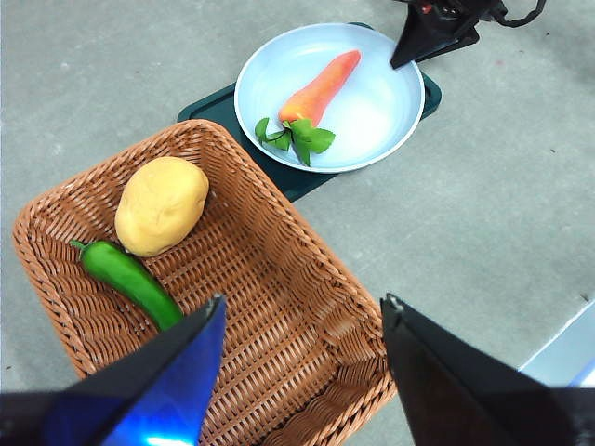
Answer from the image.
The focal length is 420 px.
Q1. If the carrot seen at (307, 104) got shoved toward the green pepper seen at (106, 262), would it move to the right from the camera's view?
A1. no

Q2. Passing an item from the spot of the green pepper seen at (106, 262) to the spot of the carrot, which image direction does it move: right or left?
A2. right

